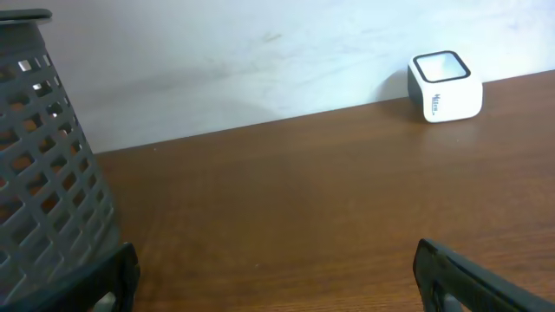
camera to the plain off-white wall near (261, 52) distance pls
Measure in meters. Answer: 0.56
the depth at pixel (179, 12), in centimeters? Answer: 53
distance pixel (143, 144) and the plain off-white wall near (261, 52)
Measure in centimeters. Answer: 36
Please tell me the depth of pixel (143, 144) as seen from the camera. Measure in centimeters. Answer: 68
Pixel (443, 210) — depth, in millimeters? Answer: 317
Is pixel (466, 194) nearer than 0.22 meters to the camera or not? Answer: No
